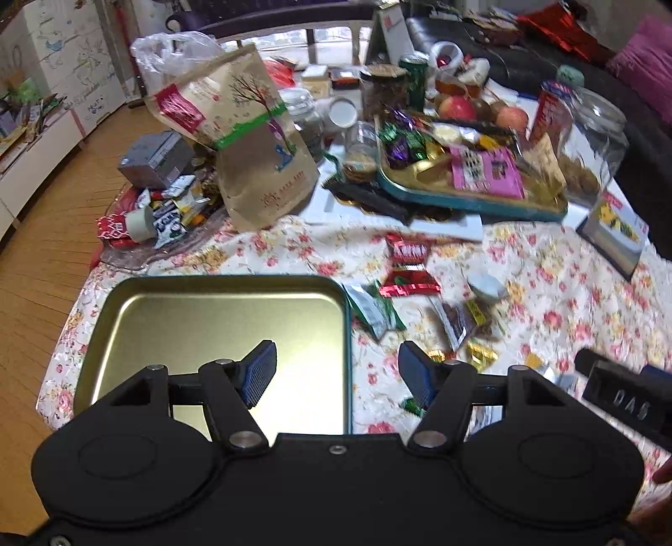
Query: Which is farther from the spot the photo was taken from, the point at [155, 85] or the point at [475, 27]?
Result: the point at [475, 27]
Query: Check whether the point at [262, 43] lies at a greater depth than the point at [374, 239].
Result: yes
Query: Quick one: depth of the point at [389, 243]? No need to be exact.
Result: around 35 cm
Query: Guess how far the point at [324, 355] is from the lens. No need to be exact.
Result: around 30 cm
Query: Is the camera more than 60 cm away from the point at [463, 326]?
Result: no
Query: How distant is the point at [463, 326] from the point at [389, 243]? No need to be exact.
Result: around 13 cm
